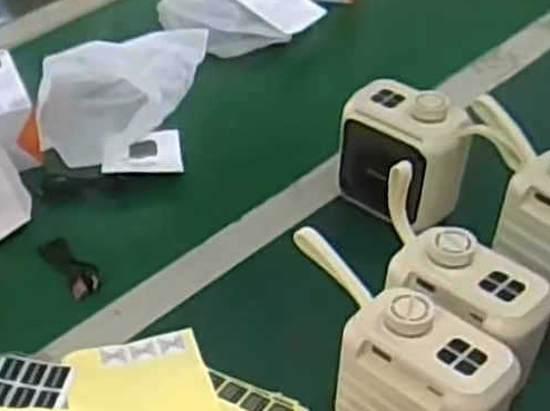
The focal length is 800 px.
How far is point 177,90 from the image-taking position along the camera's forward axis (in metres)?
0.800

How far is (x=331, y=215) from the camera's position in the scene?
2.190 feet

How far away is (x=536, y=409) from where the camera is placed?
0.516m

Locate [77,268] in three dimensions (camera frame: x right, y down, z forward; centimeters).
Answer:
(-15.2, 4.8, 60.6)

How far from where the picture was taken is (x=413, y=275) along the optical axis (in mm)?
488

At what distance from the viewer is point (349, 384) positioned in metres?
0.472

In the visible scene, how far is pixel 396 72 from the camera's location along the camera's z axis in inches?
44.75

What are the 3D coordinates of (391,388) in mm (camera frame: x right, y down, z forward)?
(63, 100, 444)

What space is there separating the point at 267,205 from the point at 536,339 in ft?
0.837

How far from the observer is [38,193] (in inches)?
27.03

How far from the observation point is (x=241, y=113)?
788 millimetres

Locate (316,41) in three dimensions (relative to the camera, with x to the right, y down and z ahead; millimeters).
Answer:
(41, -177, 939)

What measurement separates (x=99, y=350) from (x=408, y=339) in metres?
0.219

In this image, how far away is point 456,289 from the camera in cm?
47.3

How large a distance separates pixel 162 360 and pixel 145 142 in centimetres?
27.6
